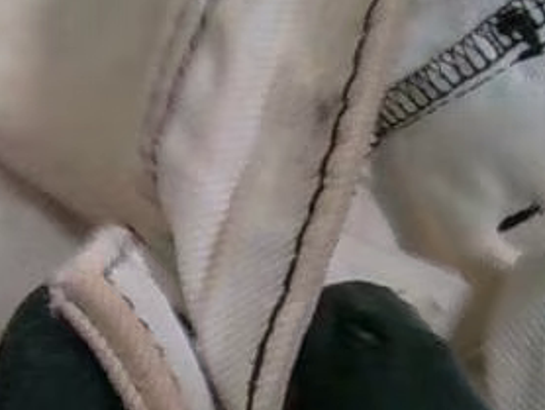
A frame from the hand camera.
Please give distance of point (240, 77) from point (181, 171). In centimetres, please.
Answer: ~1.2 cm.
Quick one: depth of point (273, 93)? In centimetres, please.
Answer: ~8.3 cm.
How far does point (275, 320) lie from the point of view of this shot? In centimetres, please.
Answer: ~7.3 cm.
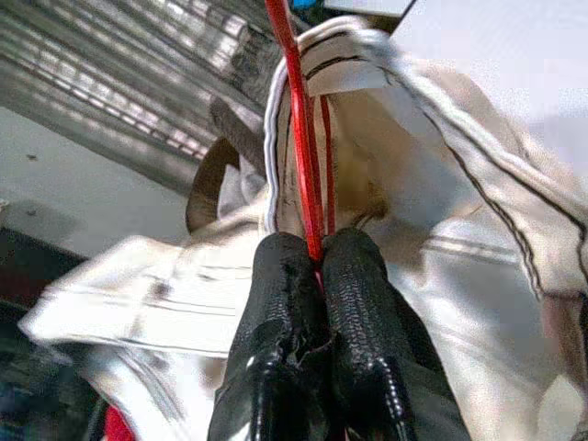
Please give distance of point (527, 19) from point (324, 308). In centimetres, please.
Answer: ~34.2 cm.
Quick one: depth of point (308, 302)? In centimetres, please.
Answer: ~6.7 cm.
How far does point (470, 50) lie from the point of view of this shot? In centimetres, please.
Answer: ~34.6 cm.
